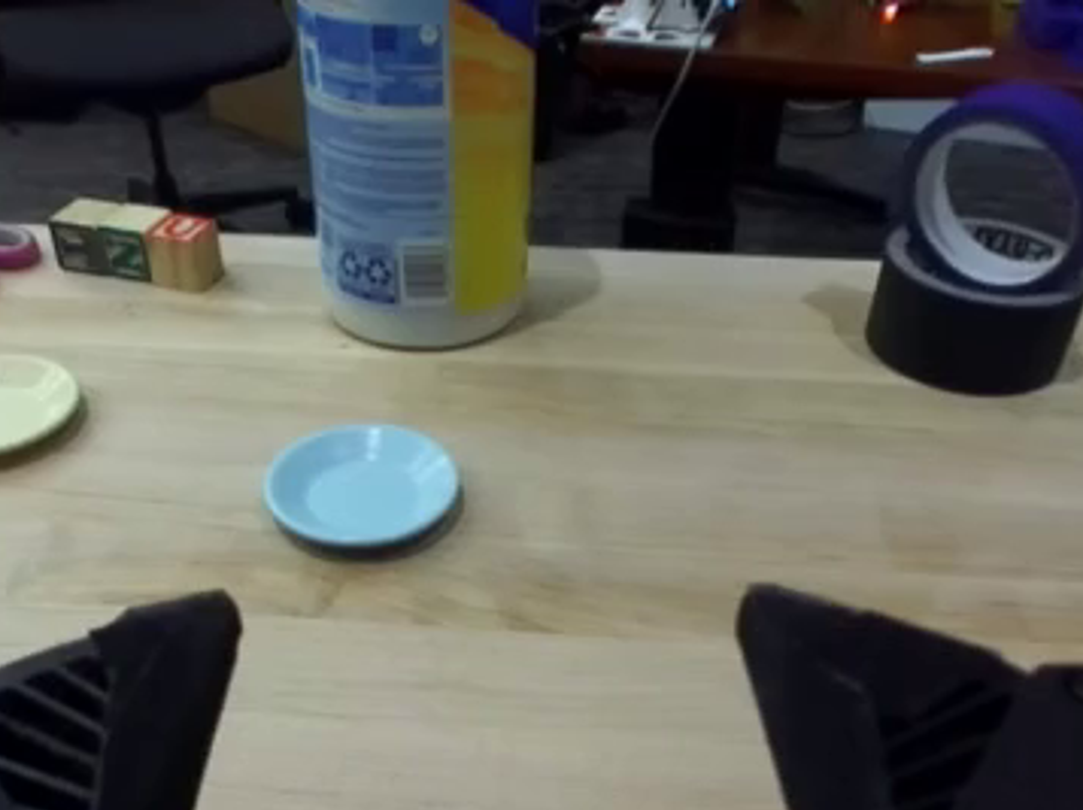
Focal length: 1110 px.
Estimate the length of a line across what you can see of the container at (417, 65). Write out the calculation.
Actual size ≈ 10.0 cm
Edges: (313, 174), (529, 174)
Size in pixels = 529 - 313 = 216 px
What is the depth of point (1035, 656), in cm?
39.3
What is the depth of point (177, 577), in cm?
42.3
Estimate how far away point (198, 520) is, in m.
0.45
